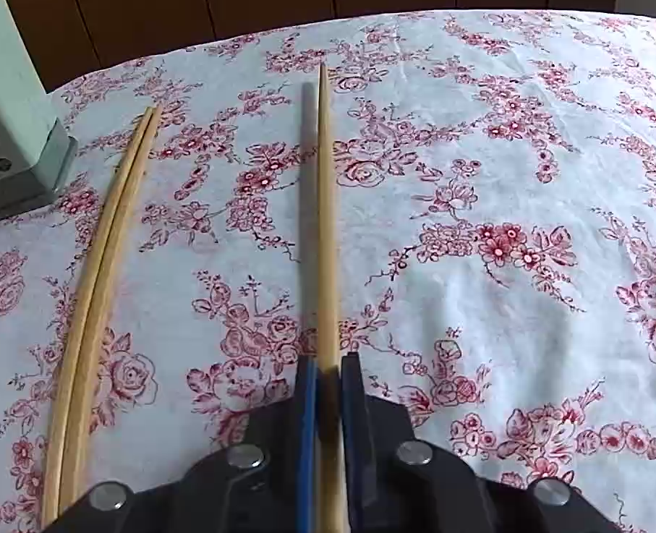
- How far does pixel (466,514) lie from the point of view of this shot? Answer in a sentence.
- Along the camera's viewing axis, pixel (466,514) is 6.2 cm out.
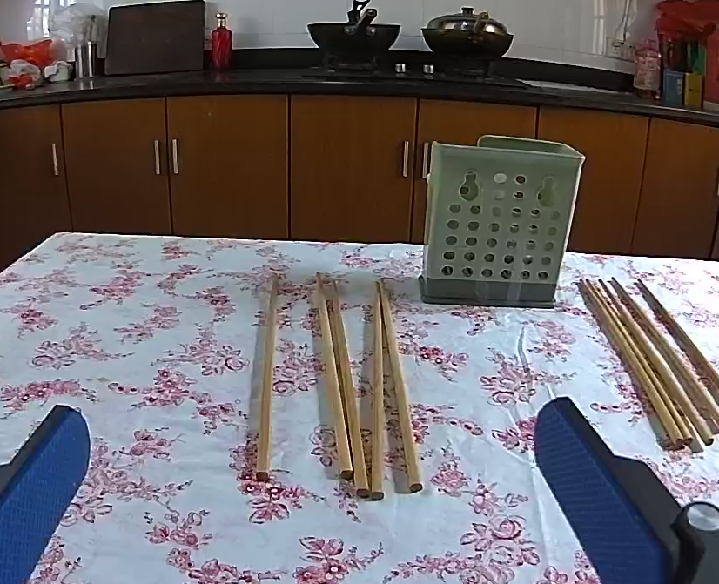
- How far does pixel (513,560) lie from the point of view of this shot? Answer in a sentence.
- Along the camera's viewing axis, pixel (513,560) is 23.0 cm out.
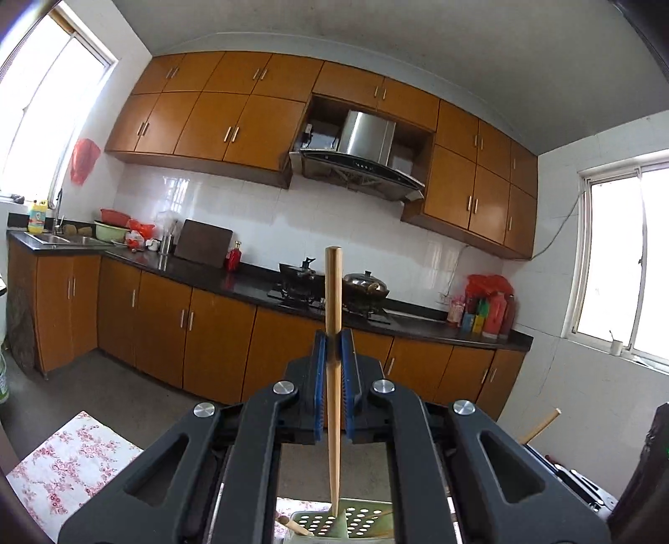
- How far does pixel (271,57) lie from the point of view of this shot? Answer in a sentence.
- Along the camera's viewing axis, pixel (271,57) is 138.4 cm out.
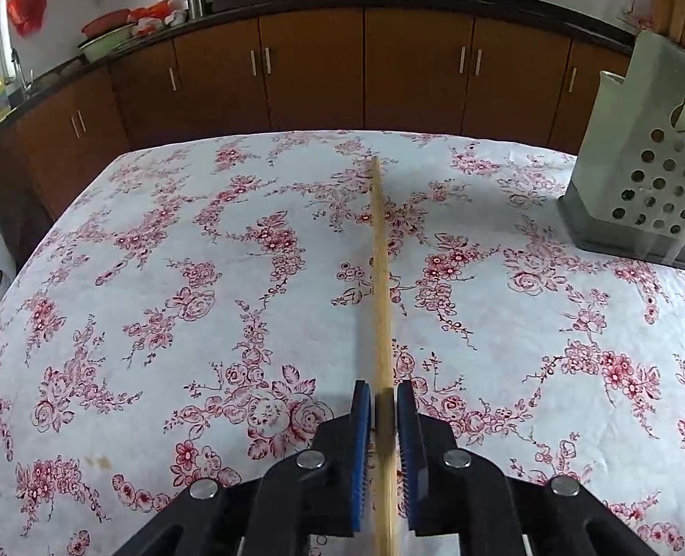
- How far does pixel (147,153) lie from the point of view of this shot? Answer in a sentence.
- Along the camera's viewing axis, pixel (147,153) is 31.9 cm out.
